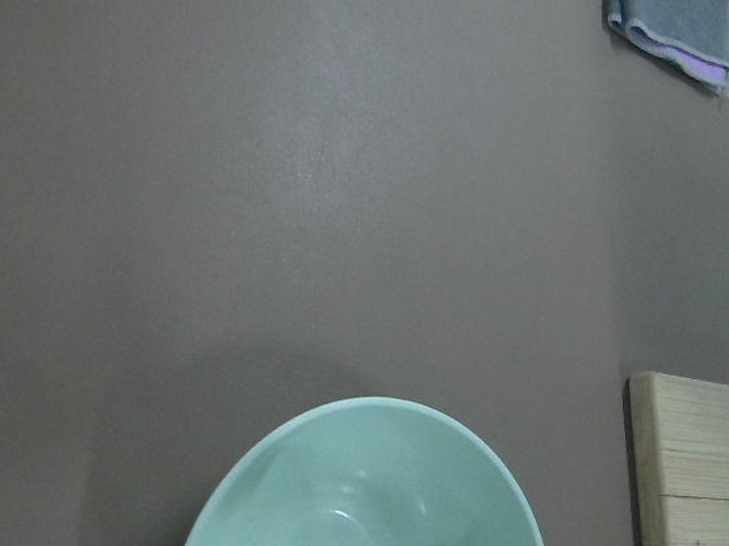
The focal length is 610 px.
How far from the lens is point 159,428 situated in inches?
9.06

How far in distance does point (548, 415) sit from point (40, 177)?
0.257 m

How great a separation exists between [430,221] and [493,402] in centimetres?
9.6

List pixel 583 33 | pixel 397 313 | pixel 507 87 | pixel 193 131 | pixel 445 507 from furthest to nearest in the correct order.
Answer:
pixel 583 33, pixel 507 87, pixel 397 313, pixel 193 131, pixel 445 507

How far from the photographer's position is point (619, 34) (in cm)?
43.0

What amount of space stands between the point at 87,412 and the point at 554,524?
0.219 meters

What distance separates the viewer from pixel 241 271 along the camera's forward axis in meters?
0.261

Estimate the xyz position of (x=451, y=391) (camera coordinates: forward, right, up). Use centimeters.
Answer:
(29.1, 4.1, -5.7)

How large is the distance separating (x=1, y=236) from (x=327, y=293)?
0.430 ft

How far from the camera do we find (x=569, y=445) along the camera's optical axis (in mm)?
312

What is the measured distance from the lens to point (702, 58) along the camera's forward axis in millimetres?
451

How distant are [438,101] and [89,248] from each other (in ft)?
0.649

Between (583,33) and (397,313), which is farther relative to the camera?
(583,33)

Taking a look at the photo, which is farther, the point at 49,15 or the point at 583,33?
the point at 583,33

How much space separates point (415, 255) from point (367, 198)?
0.037 metres

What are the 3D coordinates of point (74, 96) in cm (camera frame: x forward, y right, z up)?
(25.1, -12.0, 7.3)

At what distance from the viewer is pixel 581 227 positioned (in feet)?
1.181

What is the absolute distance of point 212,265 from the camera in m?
0.256

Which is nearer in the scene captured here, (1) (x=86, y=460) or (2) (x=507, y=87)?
(1) (x=86, y=460)

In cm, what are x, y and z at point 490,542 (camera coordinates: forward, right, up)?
(23.3, 4.8, -10.3)

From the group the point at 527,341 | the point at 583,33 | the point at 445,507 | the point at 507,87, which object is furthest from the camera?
the point at 583,33

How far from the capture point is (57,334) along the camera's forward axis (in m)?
0.224

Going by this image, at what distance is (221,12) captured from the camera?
11.53 inches
